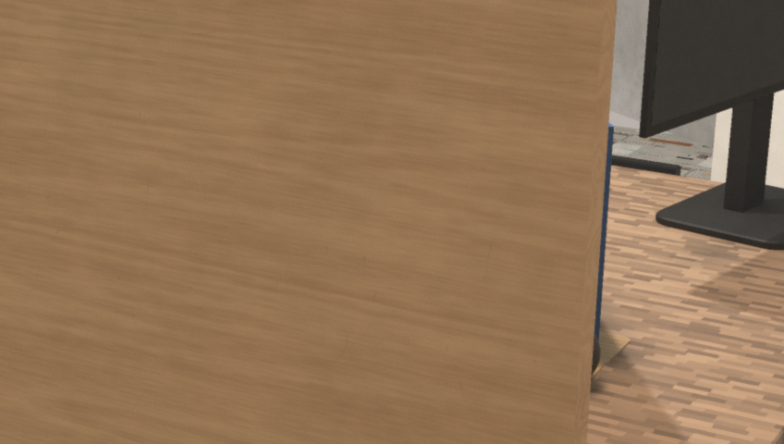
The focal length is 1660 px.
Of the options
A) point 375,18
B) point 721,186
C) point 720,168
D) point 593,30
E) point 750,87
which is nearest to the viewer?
point 593,30

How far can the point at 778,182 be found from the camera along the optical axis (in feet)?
9.189

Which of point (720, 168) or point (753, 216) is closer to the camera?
point (753, 216)

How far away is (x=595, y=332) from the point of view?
1474 mm

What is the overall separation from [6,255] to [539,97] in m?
0.371

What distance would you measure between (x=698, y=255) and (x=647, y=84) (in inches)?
9.19

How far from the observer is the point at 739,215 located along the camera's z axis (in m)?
1.927

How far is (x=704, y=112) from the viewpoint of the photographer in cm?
178.1

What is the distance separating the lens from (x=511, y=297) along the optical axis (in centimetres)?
85.4

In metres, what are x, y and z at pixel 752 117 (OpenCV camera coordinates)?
(0.413, -0.119, 1.903)

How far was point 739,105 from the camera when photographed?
6.262 feet

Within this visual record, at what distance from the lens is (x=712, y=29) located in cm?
175.5

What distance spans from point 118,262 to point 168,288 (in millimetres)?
36

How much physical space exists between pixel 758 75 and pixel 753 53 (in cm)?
3.4

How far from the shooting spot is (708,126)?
5940 mm

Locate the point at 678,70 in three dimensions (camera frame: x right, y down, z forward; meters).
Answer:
(0.295, -0.156, 1.712)

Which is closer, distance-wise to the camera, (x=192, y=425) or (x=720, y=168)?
(x=192, y=425)

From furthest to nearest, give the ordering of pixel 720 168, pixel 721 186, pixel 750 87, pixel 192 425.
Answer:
pixel 720 168
pixel 721 186
pixel 750 87
pixel 192 425

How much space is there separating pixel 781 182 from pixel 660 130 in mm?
1154

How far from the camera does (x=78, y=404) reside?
1.013 m

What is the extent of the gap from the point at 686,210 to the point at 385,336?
1.101 meters

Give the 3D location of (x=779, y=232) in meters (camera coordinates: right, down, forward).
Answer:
(0.436, 0.012, 1.865)
